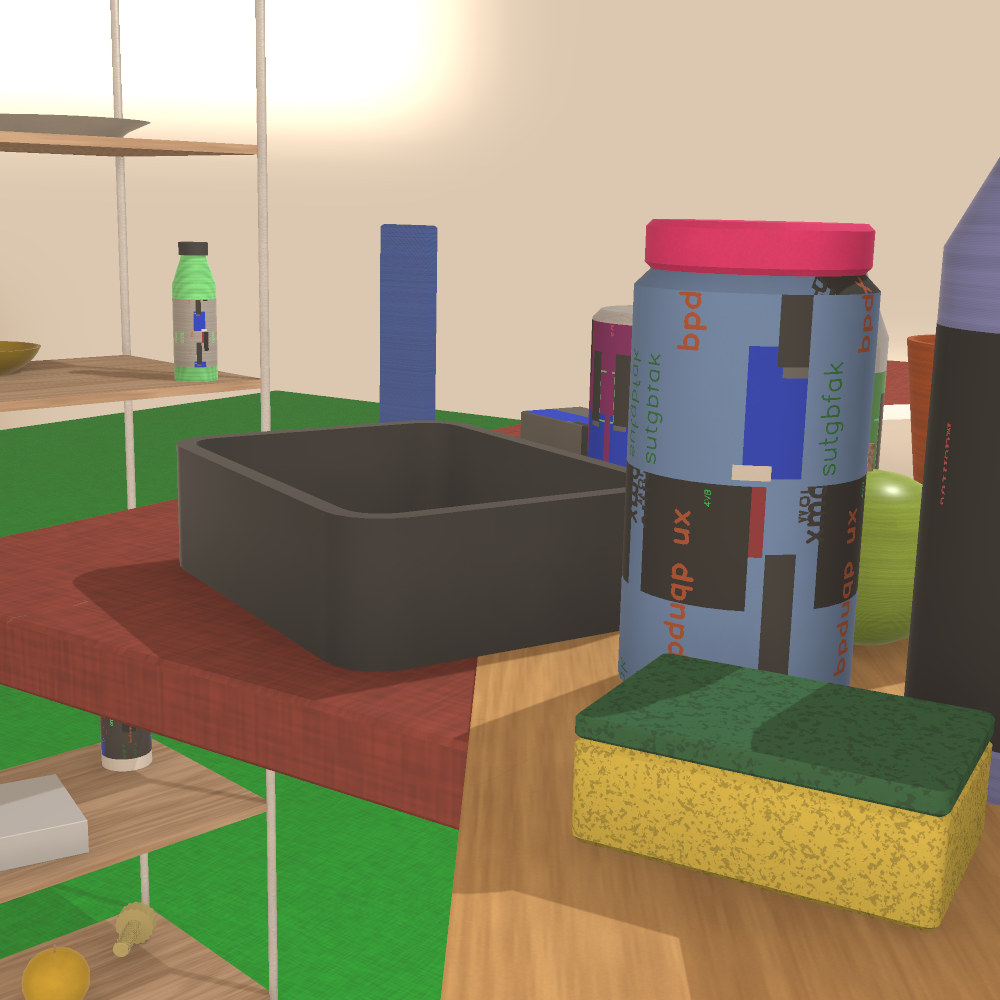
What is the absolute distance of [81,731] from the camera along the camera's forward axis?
242.8cm

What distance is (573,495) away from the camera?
1.656 feet

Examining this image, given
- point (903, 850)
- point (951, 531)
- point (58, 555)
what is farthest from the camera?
point (58, 555)

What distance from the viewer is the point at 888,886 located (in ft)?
1.016

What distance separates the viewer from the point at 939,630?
15.11 inches

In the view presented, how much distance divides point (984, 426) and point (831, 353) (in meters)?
0.054

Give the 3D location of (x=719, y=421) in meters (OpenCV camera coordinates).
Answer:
(0.064, -0.023, 0.405)

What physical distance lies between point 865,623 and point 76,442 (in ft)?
16.668

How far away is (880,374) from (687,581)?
238 millimetres

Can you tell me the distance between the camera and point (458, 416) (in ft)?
20.036

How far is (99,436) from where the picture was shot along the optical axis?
5.398 m

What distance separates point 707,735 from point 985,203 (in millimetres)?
160

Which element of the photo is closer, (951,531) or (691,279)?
(951,531)

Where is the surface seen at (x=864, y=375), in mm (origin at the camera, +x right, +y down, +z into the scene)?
(109, -37, 414)

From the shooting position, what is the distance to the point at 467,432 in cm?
65.0

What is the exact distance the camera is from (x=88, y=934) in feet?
5.723

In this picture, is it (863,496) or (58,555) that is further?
(58,555)
